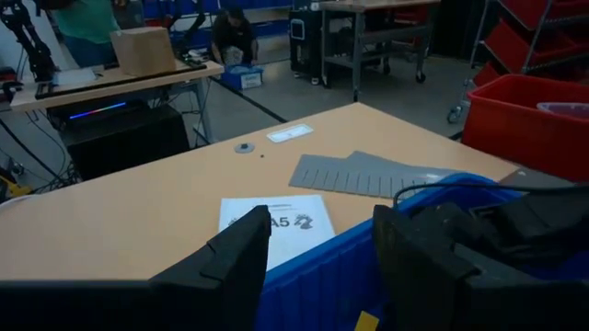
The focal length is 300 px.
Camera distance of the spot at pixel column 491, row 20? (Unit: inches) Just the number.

137.4

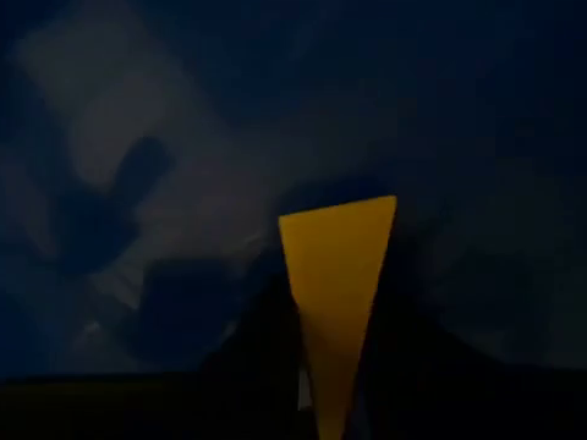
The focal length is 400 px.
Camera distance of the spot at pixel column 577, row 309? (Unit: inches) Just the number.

4.4

